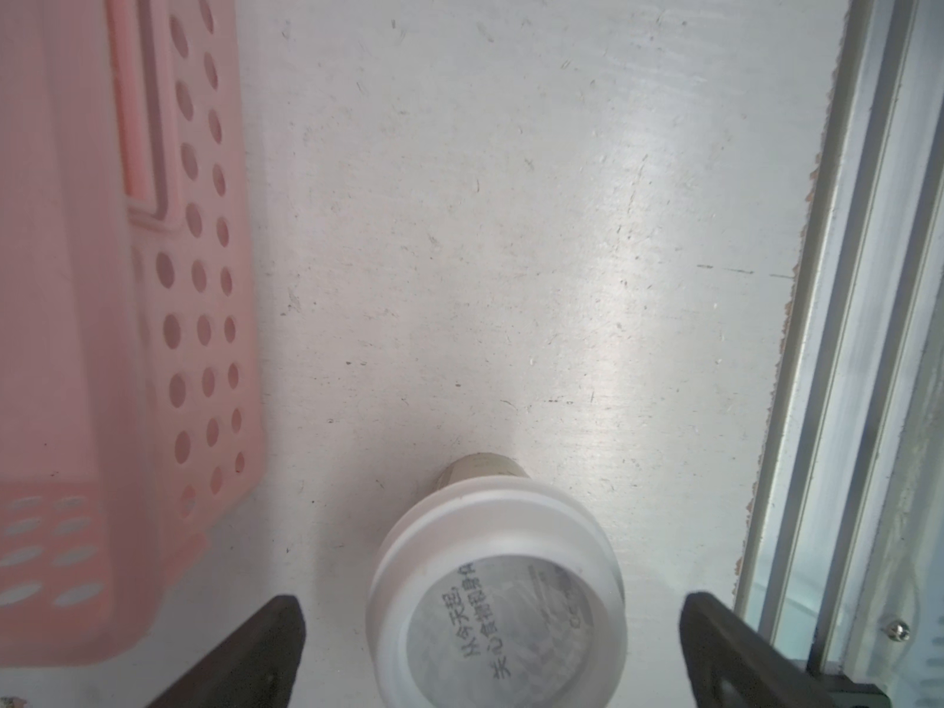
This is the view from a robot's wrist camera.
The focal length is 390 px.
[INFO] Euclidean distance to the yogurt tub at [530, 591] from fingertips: 1.6cm.
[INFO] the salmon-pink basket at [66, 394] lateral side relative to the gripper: Left.
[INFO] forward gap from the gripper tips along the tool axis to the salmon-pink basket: 7.4cm.
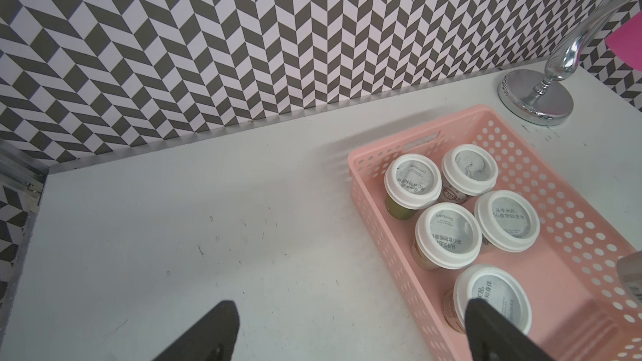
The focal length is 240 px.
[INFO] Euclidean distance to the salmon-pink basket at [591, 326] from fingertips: 40.6cm.
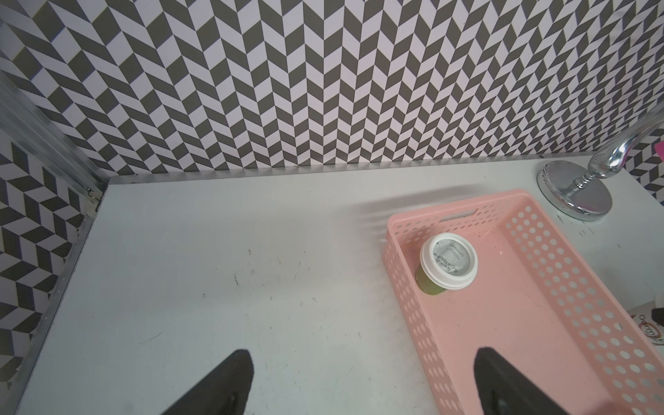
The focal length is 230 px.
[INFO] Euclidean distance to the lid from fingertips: 25.2cm.
